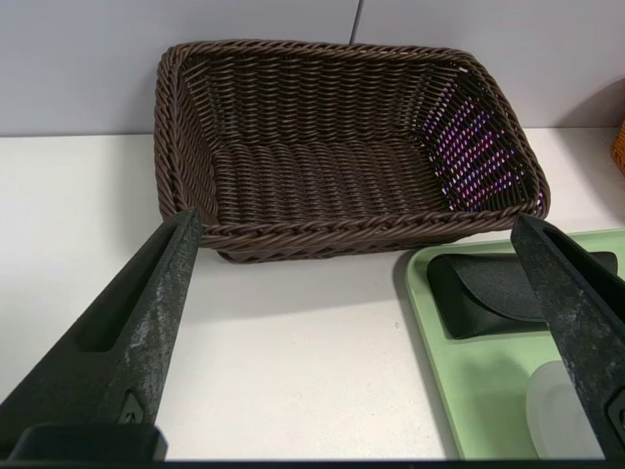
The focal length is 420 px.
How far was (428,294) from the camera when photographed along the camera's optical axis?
0.371m

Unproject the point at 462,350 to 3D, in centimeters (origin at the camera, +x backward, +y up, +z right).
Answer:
(-34.9, -9.8, 12.6)

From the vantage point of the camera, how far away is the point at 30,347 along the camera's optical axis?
1.017 feet

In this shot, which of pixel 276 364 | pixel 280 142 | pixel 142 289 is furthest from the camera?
pixel 280 142

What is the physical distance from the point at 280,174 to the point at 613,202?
385 mm

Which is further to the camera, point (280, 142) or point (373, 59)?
point (280, 142)

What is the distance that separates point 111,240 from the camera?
14.39 inches

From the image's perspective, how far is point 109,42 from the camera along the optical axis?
1.142ft

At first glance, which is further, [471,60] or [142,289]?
[471,60]

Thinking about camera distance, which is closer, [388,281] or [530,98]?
[388,281]

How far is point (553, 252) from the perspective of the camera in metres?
0.100

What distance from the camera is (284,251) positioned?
14.03 inches

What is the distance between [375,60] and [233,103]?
5.46 inches

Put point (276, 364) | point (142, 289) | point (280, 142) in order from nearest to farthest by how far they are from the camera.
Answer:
point (142, 289) → point (276, 364) → point (280, 142)

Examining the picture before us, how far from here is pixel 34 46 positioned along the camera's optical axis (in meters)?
0.340

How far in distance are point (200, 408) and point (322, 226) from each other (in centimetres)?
15.8

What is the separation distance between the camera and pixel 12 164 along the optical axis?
39.5 cm

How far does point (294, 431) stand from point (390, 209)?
0.218 metres

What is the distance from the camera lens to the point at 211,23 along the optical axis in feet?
1.145

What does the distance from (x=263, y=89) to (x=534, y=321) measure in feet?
1.020

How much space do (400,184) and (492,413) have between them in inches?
8.81

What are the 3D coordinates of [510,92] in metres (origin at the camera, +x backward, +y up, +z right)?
(-0.471, 0.161, 0.225)

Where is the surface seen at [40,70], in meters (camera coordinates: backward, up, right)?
(-0.359, 0.139, -0.231)
